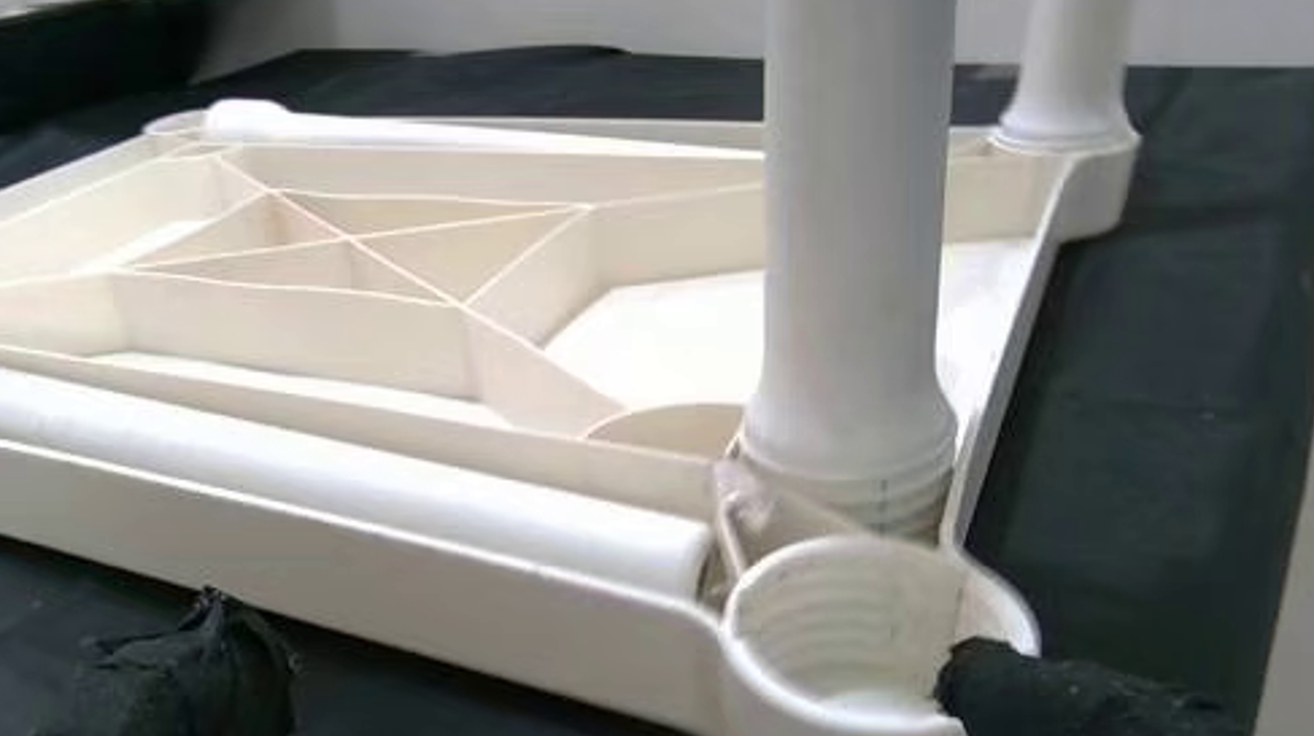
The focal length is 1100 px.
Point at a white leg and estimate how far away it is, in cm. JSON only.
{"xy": [848, 421], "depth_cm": 22.7}
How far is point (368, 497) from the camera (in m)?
0.257
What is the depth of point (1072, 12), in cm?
40.8
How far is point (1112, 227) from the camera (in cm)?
43.2
